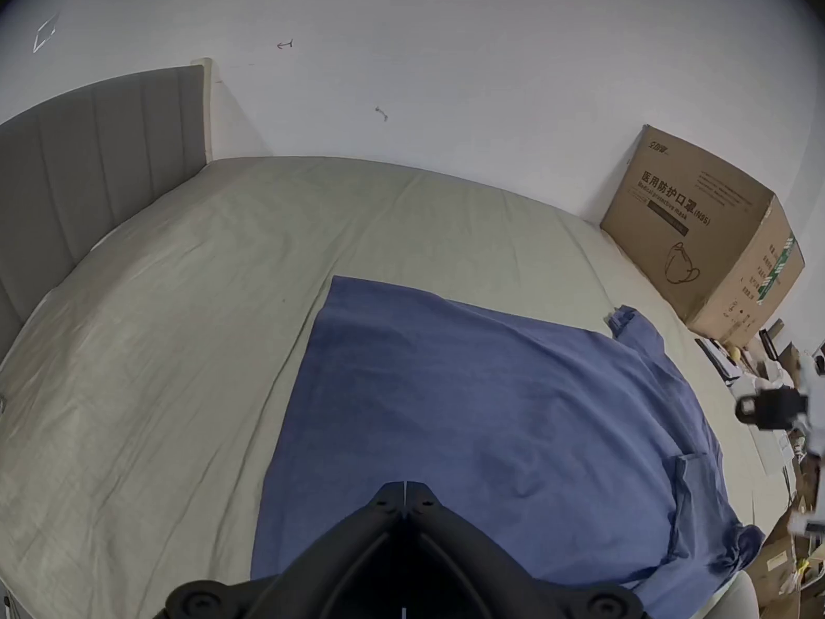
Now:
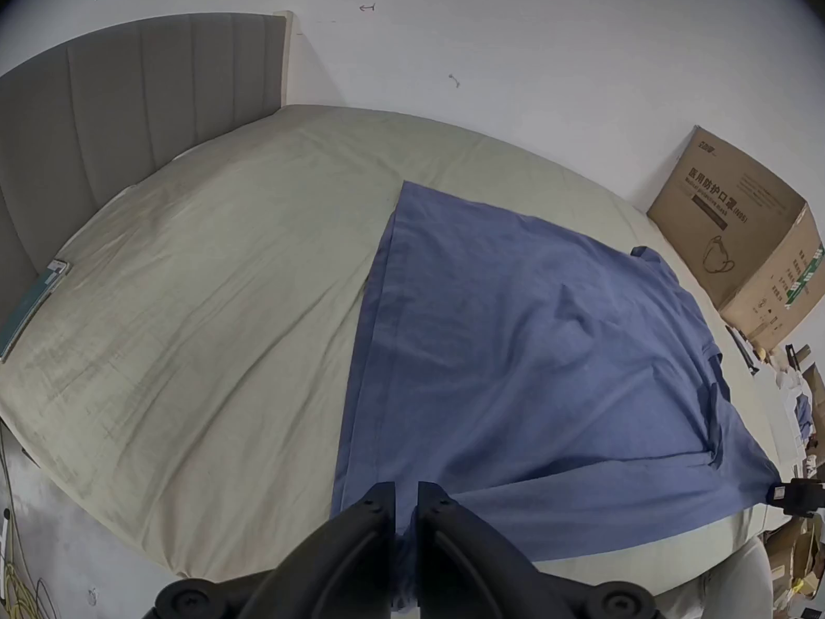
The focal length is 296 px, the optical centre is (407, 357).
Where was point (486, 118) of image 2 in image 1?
[420, 151]
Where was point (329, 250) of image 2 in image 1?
[215, 395]
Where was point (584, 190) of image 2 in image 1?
[529, 218]
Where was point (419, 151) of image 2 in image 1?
[336, 211]
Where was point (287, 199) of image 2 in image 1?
[179, 317]
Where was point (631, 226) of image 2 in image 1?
[584, 252]
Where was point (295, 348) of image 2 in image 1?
[190, 535]
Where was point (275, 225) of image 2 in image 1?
[164, 361]
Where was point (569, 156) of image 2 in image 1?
[512, 179]
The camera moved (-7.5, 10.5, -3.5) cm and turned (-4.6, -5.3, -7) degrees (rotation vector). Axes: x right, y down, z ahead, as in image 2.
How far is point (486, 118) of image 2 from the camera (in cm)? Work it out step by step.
In image 1: (420, 151)
Lens distortion: too large to triangulate
Depth ≈ 77.3 cm
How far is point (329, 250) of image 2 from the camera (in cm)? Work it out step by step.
In image 1: (215, 395)
Lens distortion: too large to triangulate
Depth ≈ 28.3 cm
